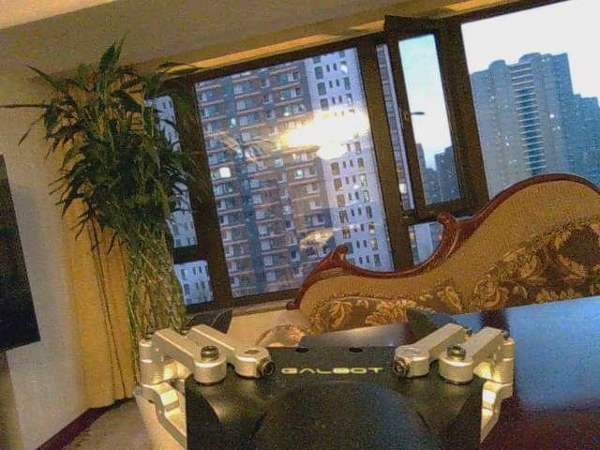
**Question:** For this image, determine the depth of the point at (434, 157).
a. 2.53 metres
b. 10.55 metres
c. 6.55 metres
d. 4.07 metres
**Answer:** a

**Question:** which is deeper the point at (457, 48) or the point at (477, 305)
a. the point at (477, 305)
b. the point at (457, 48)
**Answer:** b

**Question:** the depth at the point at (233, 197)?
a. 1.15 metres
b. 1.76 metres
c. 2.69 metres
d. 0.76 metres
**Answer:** c

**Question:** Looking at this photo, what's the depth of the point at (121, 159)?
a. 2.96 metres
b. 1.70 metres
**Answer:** b

